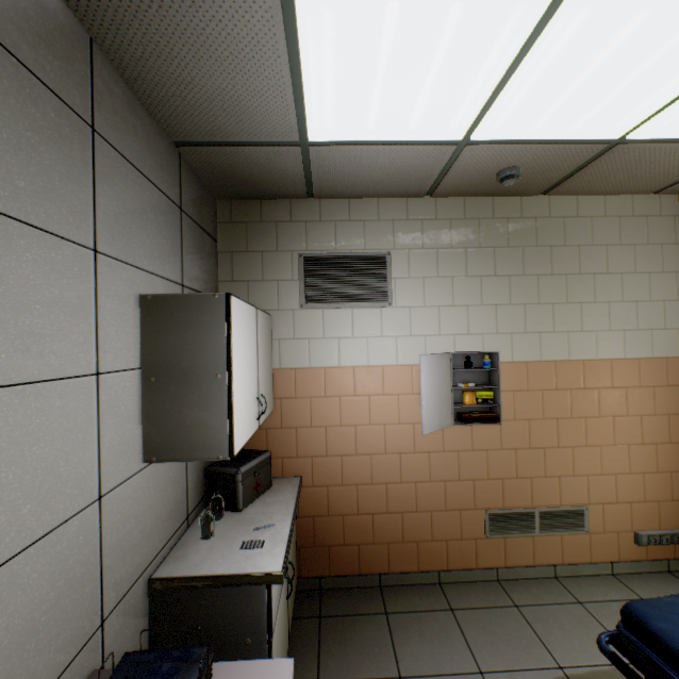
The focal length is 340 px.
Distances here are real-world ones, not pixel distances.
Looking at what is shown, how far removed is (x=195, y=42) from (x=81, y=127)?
57 centimetres

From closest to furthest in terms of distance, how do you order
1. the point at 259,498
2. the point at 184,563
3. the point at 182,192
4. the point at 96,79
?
the point at 96,79 → the point at 184,563 → the point at 182,192 → the point at 259,498

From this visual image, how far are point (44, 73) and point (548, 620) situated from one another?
160 inches

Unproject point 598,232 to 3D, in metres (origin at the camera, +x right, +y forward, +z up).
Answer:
(2.28, 2.99, 0.94)

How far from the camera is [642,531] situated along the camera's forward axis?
2.95 m

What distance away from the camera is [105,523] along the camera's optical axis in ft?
4.49

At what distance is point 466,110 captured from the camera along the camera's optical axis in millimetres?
1846

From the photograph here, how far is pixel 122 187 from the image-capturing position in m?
1.55

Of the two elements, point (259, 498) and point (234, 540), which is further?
point (259, 498)

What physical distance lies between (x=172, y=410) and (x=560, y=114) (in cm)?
259

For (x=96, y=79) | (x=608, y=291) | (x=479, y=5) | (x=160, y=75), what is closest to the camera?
(x=479, y=5)

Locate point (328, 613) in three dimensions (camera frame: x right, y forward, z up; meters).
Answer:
(-0.08, 2.59, -2.08)

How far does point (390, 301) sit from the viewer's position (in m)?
2.91

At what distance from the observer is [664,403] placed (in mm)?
2990

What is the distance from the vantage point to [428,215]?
9.66 ft

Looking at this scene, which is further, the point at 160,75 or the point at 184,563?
the point at 184,563

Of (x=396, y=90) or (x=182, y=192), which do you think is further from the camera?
(x=182, y=192)

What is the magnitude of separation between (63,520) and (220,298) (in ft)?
3.33

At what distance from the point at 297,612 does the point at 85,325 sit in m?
2.60

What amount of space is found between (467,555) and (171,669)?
2556 millimetres

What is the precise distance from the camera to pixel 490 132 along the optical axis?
2.05 metres

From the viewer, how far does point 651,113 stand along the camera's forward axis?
191 cm

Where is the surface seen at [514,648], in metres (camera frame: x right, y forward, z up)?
(1.16, 2.25, -2.04)
